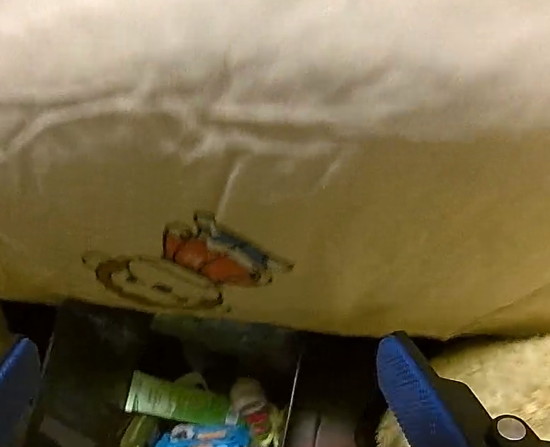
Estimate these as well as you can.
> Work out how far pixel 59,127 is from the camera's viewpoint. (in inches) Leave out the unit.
5.2
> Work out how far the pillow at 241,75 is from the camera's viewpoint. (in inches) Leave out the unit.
4.5
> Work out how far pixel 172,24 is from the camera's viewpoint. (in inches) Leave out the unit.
4.3
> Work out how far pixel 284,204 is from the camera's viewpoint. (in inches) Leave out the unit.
5.9
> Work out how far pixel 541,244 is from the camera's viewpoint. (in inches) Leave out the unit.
5.6
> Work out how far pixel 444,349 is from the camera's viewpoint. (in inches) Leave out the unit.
11.1
